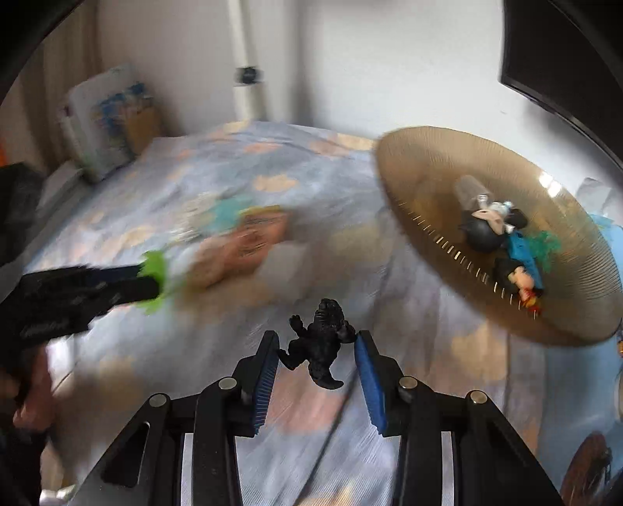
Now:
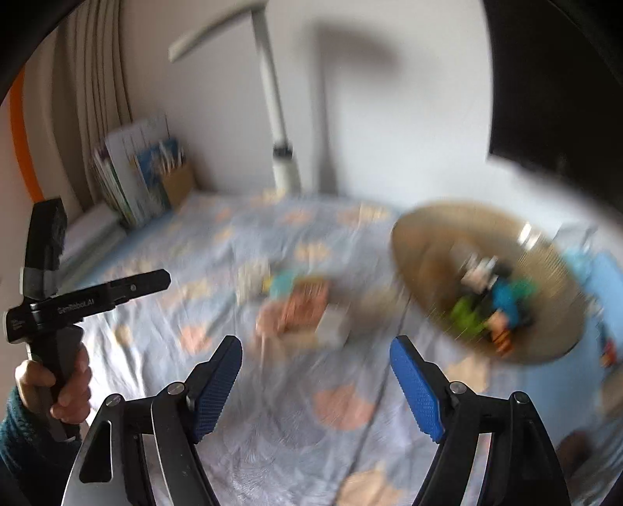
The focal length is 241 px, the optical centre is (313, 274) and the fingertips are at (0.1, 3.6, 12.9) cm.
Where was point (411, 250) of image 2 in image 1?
[403, 180]
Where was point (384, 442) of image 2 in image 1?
[356, 455]
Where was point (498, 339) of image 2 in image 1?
[524, 305]
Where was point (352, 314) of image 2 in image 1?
[317, 255]
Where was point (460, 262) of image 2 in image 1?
[465, 202]
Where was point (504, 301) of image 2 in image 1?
[521, 256]
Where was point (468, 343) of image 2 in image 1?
[480, 306]
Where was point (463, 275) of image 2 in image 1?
[470, 218]
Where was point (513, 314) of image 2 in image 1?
[535, 274]
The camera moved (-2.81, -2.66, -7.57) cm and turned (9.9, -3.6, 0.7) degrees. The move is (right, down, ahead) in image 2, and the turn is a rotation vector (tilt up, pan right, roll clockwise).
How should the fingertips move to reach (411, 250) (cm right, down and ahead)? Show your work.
In image 1: (403, 180)
Lens distortion: too large to triangulate
Depth ≈ 28.7 cm
Right of the camera ≈ 12.4 cm
Down from the camera ≈ -3.1 cm
From the fingertips = (right, down, depth) − fingertips = (12.4, -3.1, 28.7) − (0.1, 3.6, 12.9) = (12.3, -6.7, 15.8) cm
Between the fingers? no
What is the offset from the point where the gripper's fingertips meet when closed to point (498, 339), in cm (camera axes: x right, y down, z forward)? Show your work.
In image 1: (524, 305)
Lens distortion: large, but it mostly cancels out here
Corrected for the turn = (524, 305) rotated by (-9.9, 3.6, -0.7) degrees = (562, 349)
Parallax in x = 562 − 498 = 64 px
Pixels from centre = 562 − 313 = 249 px
Depth = (focal length × move right − pixels from centre × move ahead) ÷ parallax = (241 × (-2.81) − 249 × (-7.57)) ÷ 64 = (-677.21 − (-1884.93)) ÷ 64 = 1207.72 ÷ 64 = 18.9 cm
Right of the camera ≈ 19.4 cm
Down from the camera ≈ 6.8 cm
From the fingertips = (right, down, depth) − fingertips = (19.4, 6.8, 18.9) − (0.1, 3.6, 12.9) = (19.3, 3.2, 6.0) cm
Between the fingers? no
